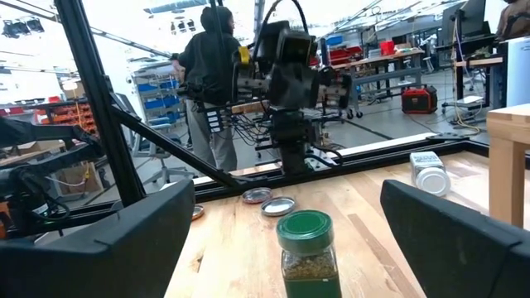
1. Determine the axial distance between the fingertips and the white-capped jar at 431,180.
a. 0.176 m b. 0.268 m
b.
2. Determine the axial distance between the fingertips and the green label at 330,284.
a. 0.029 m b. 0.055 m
b.
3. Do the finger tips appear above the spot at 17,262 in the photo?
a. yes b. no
a.
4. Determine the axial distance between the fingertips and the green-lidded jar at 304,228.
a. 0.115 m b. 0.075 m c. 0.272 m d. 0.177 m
b.
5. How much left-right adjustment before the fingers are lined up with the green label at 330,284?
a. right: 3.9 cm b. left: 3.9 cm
a.
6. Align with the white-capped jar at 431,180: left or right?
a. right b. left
a.
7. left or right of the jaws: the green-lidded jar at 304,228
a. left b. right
b.
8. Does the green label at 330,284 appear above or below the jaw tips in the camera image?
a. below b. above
a.
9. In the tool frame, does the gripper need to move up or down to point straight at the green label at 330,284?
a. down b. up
a.
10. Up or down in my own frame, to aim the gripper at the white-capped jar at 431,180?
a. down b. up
a.
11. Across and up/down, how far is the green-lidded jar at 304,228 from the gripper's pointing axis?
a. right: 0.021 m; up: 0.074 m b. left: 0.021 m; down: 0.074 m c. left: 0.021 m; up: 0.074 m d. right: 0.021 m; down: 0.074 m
d.
